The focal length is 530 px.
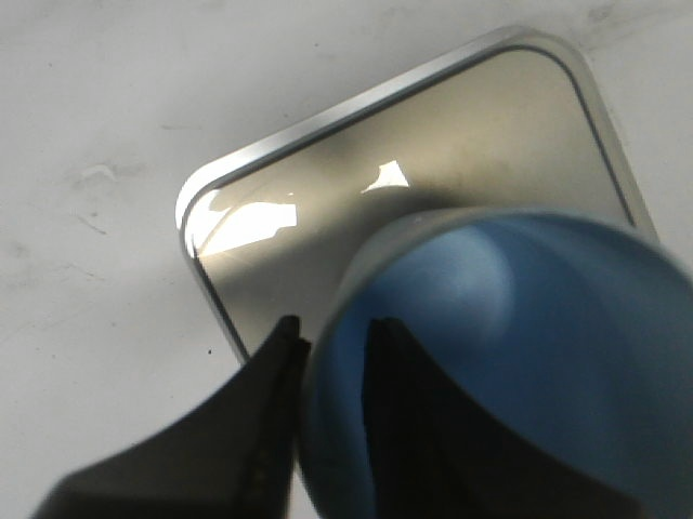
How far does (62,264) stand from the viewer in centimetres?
20.6

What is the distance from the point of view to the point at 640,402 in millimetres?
142

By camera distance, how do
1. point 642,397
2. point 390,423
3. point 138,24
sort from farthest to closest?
1. point 138,24
2. point 642,397
3. point 390,423

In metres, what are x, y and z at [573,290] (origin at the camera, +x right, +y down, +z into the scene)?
(0.070, 0.017, 0.166)

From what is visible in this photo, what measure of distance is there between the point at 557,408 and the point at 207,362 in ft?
0.424

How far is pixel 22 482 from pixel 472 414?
210 mm

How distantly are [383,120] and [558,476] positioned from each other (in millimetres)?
121

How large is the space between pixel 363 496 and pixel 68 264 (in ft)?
0.475

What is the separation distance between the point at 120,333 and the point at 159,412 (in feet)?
0.116

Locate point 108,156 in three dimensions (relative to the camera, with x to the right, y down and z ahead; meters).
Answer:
(-0.090, -0.030, 0.202)

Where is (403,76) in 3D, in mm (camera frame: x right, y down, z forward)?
(21, -61, 202)

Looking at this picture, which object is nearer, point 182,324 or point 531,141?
point 531,141

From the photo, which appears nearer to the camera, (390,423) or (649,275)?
(390,423)

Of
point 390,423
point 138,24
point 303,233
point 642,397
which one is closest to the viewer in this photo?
point 390,423

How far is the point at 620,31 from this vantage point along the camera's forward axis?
20.6 cm

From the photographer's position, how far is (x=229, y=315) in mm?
173

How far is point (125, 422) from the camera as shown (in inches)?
8.38

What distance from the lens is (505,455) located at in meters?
0.072

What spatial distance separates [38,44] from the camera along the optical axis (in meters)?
0.197

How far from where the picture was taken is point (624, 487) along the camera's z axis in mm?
136

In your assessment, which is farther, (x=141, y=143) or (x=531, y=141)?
(x=141, y=143)

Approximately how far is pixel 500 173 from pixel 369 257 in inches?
1.97

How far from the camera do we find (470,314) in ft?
0.616
